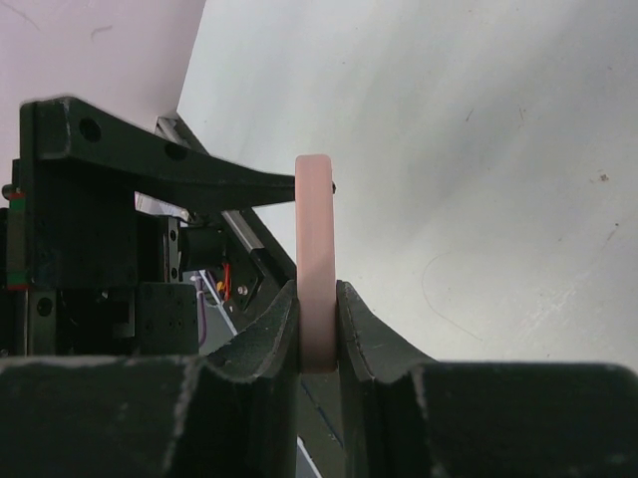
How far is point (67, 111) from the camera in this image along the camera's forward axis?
12.4 centimetres

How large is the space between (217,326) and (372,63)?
42.4 centimetres

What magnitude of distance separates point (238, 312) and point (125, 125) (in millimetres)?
425

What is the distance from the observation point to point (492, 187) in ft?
0.964

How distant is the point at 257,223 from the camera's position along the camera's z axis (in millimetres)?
521

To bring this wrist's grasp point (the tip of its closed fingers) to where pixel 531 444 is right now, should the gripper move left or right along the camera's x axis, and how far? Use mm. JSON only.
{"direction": "right", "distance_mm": 17}

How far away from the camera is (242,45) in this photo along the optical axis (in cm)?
51.4

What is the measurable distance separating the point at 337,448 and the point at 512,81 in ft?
1.295

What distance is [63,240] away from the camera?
132 millimetres

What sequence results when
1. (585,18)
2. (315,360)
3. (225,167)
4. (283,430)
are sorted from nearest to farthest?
(283,430) < (315,360) < (225,167) < (585,18)

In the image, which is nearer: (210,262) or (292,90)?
(292,90)

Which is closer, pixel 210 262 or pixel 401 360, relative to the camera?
pixel 401 360

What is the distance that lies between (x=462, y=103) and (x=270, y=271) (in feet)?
0.962

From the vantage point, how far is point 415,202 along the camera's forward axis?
343 mm

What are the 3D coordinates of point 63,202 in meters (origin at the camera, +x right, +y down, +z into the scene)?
(-0.090, -0.014, 0.133)

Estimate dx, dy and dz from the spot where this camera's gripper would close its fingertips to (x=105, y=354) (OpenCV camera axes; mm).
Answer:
(-87, 29, 7)

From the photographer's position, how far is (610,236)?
243 millimetres

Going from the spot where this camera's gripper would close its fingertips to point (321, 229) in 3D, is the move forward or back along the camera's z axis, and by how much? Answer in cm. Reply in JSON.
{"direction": "back", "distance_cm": 2.4}

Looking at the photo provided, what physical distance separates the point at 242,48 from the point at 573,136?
421 millimetres

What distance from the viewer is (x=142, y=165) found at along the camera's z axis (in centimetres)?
14.6

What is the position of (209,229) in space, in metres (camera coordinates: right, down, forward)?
(-0.157, -0.017, 0.538)

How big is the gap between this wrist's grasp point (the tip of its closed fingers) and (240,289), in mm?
397

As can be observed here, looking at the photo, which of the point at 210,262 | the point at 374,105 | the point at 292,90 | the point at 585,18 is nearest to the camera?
the point at 585,18

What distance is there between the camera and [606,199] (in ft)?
0.797

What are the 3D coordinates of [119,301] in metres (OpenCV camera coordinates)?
(-0.087, 0.025, 0.164)

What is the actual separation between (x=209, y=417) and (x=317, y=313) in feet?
0.271

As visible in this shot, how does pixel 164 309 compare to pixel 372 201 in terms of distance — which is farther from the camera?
pixel 372 201
